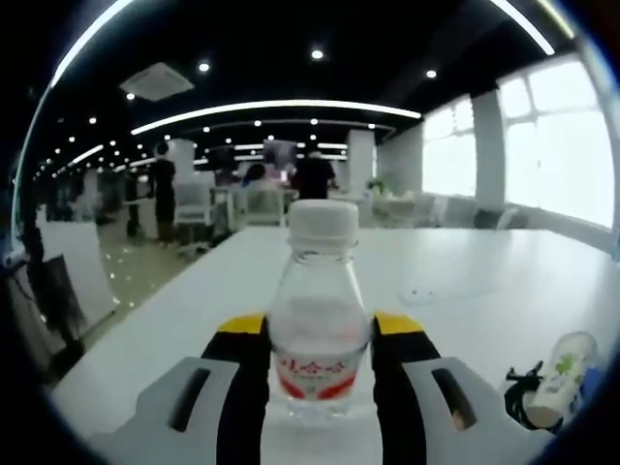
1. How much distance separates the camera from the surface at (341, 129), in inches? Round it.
204 in.
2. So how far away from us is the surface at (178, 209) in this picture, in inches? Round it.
82 in.
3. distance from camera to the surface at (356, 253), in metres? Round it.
0.56 m.
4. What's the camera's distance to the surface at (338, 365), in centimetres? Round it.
8 cm.
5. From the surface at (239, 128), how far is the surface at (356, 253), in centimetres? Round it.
542 cm.
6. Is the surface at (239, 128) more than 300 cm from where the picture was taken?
Yep.
